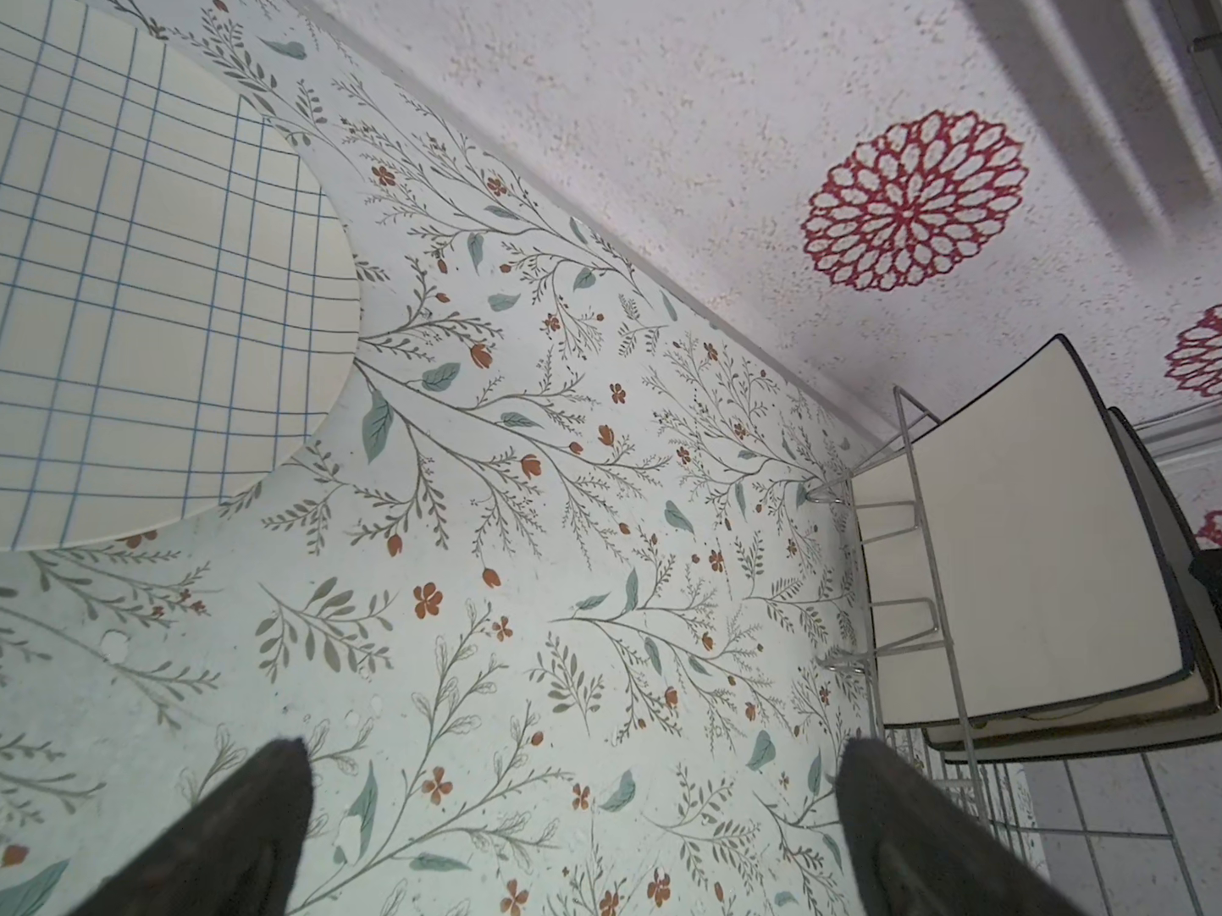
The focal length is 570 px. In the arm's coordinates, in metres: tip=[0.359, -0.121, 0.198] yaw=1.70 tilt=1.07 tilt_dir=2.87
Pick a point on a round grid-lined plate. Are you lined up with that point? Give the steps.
Round grid-lined plate: at (84, 268)
Going straight down, the gripper lands at: (291, 772)
Offset right in the image ~ -0.124 m
Offset up in the image ~ 0.186 m
Image right, in the arm's axes = (cos(yaw), sin(yaw)) = (cos(1.70), sin(1.70)) = (-0.129, 0.992)
Image up, in the arm's axes = (-sin(yaw), cos(yaw)) = (-0.992, -0.129)
Move = offset right * image right + offset up * image up = -0.124 * (-0.129, 0.992) + 0.186 * (-0.992, -0.129) = (-0.169, -0.147) m
Target = tip + move = (0.359, -0.121) + (-0.169, -0.147) = (0.190, -0.268) m
Length of the move = sqrt((-0.169)**2 + (-0.147)**2) = 0.224 m
Lined up (within 0.02 m)? 0.224 >= 0.02, so no
